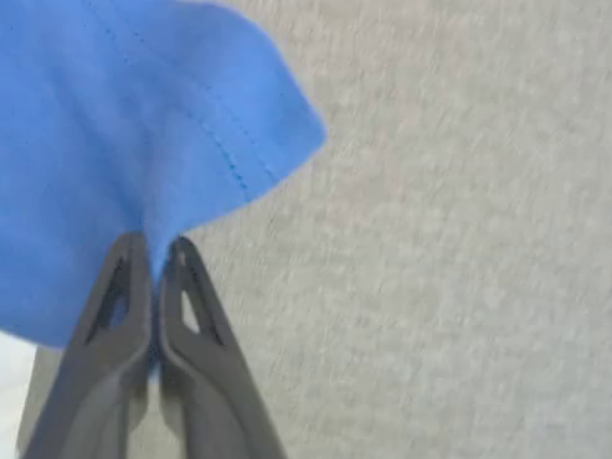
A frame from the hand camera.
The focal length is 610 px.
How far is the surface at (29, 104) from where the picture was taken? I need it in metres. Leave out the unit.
0.15
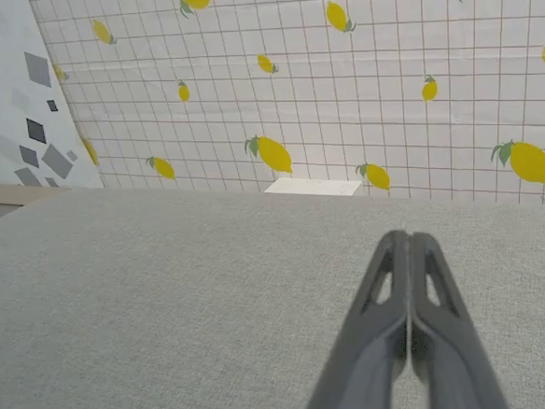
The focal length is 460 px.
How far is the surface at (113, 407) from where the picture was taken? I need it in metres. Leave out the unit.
0.31
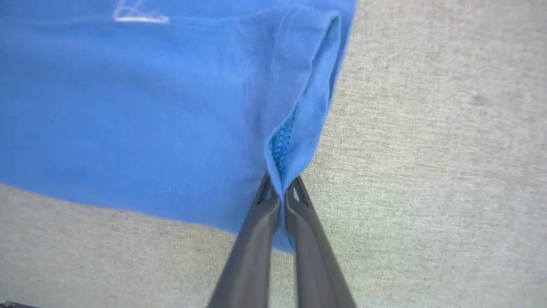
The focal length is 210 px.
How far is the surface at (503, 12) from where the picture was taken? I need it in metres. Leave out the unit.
0.10
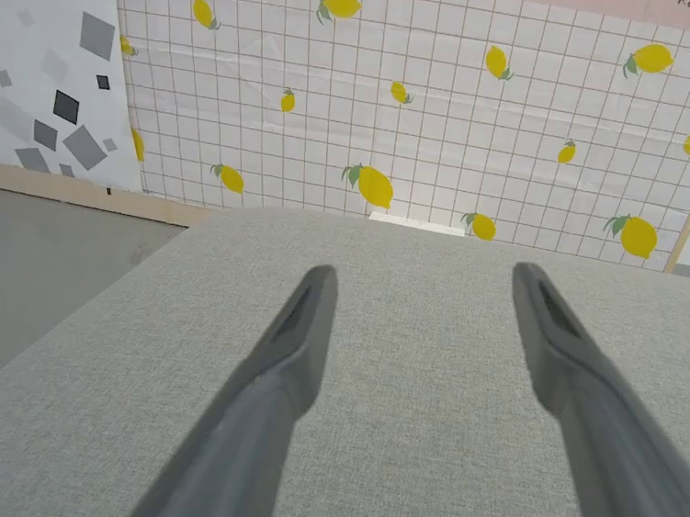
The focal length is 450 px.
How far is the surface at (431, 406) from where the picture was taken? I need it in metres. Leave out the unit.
0.27
